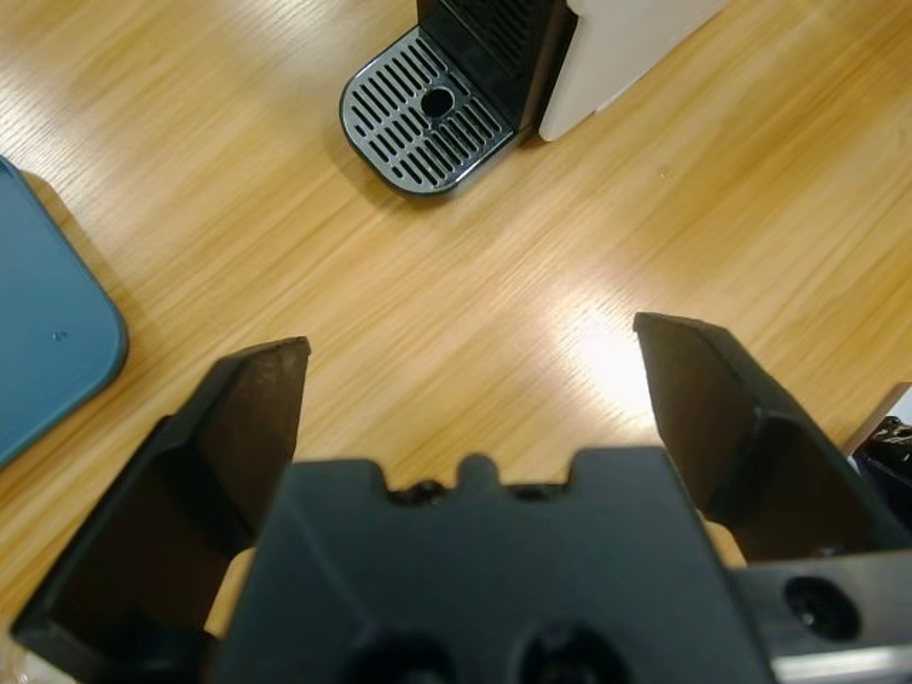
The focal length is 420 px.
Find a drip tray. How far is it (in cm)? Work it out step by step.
Position in the image: (416, 120)
Opposite edges: (367, 64), (467, 174)
Size in the image = sqrt((467 - 367)^2 + (174 - 64)^2) = 149 px
Actual size: about 8.4 cm
Distance = focal length * actual size / size in the image = 420 * 8.4 / 149 = 23.7 cm
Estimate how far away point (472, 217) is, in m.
0.264
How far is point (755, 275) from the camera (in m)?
0.275
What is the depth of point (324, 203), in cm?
25.8
